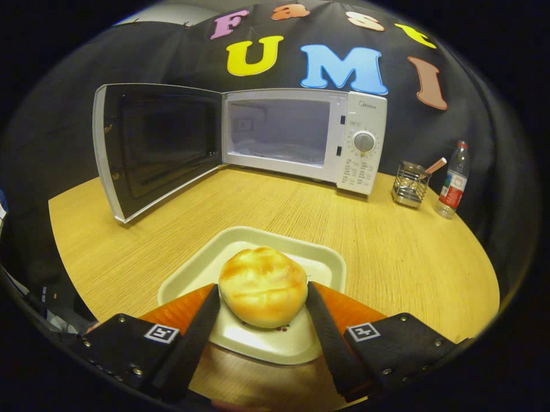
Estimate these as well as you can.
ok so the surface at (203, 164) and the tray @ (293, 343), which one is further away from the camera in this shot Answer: surface at (203, 164)
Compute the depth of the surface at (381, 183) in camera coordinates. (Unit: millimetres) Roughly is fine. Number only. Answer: 514
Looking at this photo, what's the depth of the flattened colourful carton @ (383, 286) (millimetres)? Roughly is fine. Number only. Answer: Not visible
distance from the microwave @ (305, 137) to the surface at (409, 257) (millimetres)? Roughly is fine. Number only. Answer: 380
